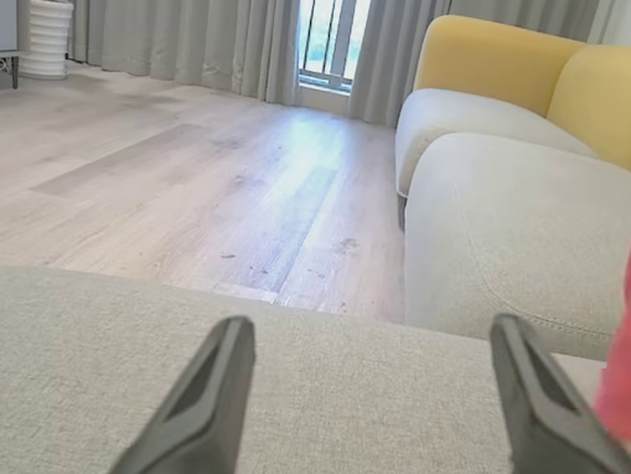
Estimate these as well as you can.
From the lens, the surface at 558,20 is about three hundred forty-one centimetres away.
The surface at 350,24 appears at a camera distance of three hundred seventy-six centimetres.
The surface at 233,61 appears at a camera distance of three hundred seventy-three centimetres.
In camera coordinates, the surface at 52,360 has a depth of thirty-three centimetres.
